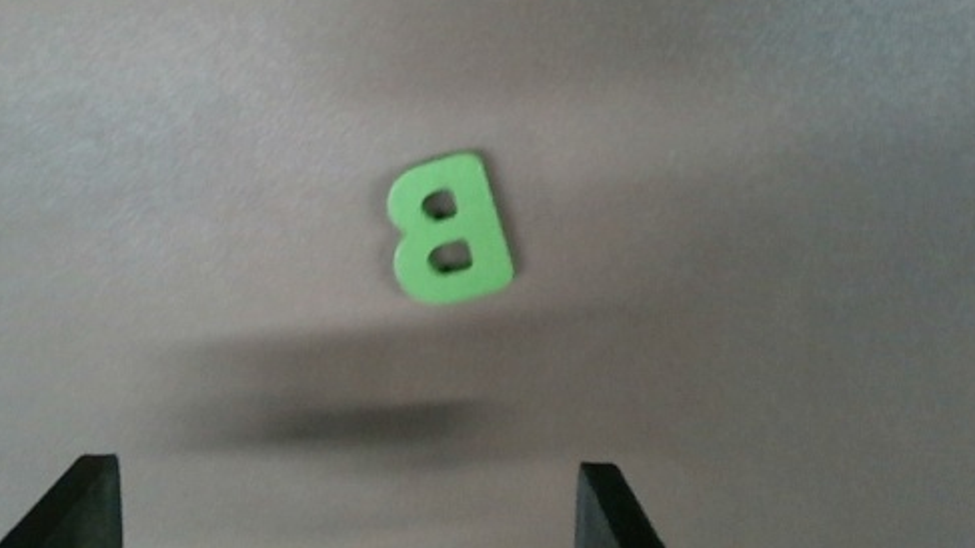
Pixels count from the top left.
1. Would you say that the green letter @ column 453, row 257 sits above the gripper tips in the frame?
yep
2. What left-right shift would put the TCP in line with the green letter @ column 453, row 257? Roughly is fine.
right 2 centimetres
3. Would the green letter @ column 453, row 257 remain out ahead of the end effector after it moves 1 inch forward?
nope
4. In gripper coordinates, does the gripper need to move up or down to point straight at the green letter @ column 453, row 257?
up
